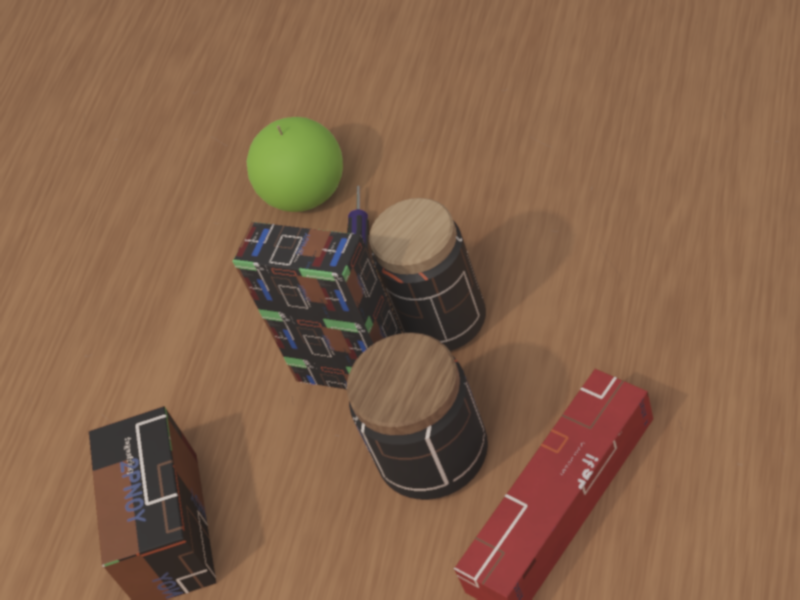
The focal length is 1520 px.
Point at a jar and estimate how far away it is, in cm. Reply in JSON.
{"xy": [417, 416], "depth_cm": 106.3}
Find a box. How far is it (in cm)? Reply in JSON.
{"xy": [150, 507], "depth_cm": 111.2}
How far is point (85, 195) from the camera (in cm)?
143.7
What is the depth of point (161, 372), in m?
1.283
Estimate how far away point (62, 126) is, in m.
1.505
